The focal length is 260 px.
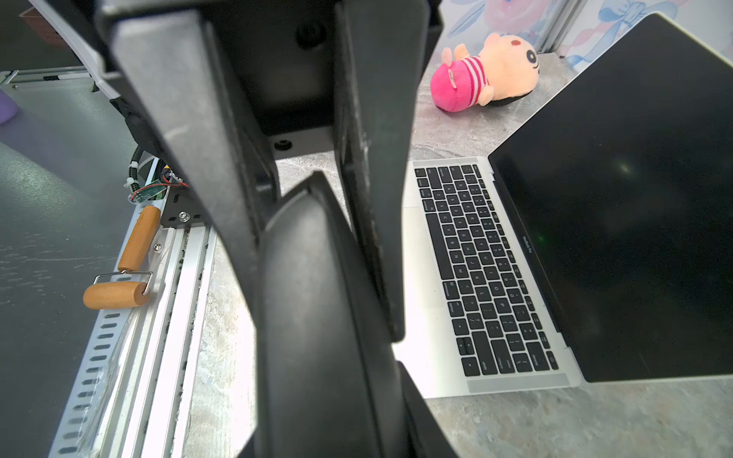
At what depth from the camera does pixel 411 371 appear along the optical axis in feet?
0.92

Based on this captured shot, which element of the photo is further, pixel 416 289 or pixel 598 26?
pixel 598 26

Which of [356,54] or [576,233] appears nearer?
[356,54]

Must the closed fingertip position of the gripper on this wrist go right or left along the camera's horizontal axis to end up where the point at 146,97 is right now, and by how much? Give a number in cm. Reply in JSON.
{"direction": "left", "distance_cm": 4.4}

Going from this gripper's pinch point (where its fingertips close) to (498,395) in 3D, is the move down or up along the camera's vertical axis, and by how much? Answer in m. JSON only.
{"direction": "down", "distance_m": 0.114}

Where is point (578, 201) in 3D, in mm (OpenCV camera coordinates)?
(263, -30, 295)

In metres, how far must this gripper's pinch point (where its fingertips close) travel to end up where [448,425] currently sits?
0.23

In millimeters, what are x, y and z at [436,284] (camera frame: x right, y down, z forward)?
(108, 65, 321)

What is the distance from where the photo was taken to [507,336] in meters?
0.29

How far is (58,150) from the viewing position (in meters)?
0.44

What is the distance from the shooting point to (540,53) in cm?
62.5

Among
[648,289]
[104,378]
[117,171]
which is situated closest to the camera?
[648,289]

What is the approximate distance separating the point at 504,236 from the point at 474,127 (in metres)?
0.21

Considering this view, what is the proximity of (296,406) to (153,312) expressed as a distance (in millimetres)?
362

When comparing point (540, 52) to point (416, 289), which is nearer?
point (416, 289)

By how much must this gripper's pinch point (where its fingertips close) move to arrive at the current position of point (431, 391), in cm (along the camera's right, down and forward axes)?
(8.5, 11.0, 17.6)

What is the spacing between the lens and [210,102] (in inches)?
2.22

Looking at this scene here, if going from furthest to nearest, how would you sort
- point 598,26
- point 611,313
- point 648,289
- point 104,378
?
point 598,26, point 104,378, point 611,313, point 648,289

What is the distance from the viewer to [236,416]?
26.6 cm

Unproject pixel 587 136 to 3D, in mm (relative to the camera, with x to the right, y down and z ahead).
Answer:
(273, -100, 295)

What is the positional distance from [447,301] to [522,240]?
14.1 cm

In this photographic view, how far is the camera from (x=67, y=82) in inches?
21.25

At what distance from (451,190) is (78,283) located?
1.725ft

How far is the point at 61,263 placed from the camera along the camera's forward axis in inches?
13.65

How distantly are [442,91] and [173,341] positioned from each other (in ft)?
1.75

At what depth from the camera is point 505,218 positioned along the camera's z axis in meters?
0.37

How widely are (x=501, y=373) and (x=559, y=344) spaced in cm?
7.6
